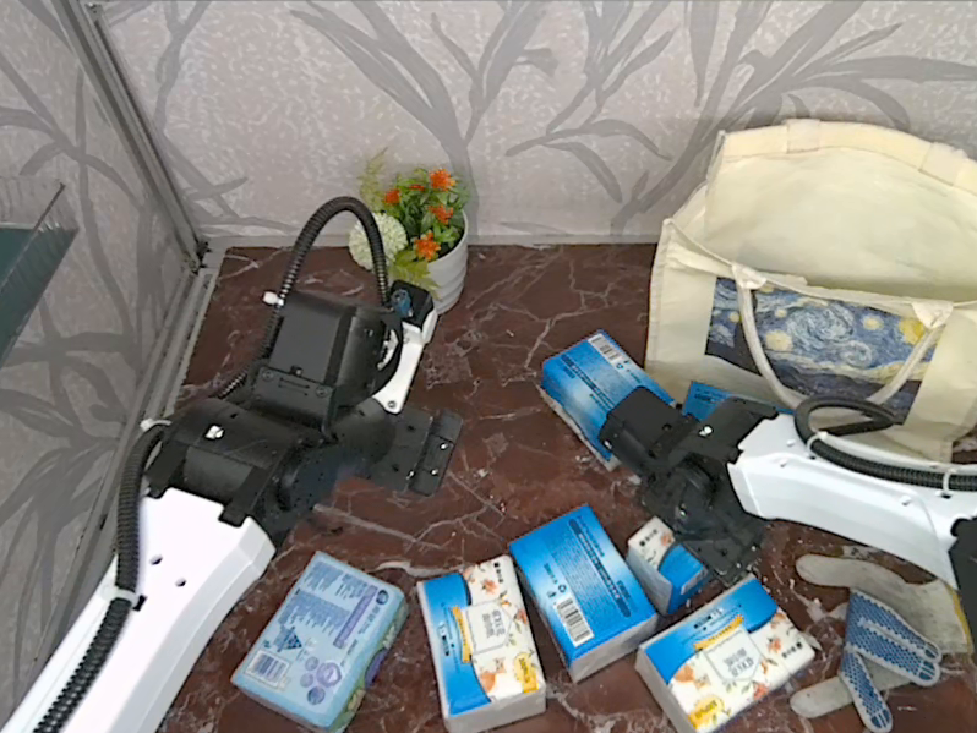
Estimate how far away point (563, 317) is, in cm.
115.6
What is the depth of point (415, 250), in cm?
105.3
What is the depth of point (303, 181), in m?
1.20
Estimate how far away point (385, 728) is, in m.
0.83
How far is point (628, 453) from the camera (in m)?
0.76
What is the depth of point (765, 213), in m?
0.99
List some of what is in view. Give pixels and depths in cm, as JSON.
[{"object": "orange floral tissue pack", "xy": [714, 661], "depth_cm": 80.1}]
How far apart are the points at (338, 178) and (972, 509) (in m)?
0.91
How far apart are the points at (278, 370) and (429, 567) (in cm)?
44.9
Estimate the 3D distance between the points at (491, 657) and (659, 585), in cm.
16.8
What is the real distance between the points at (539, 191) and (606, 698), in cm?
64.6
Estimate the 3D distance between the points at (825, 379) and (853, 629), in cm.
25.2
